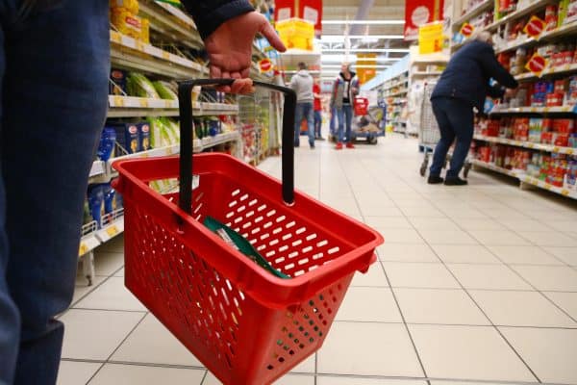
From the image, the width of the black plastic handle @ (189, 137) is estimated at 25cm.
Taking its longest dimension, the blue product package @ (96, 202) measures about 17cm.
Depth-wise, of the blue product package @ (96, 202) and the black plastic handle @ (189, 137), the nearer is the black plastic handle.
From the lens, the white floor tile @ (467, 353) is about 175cm away.
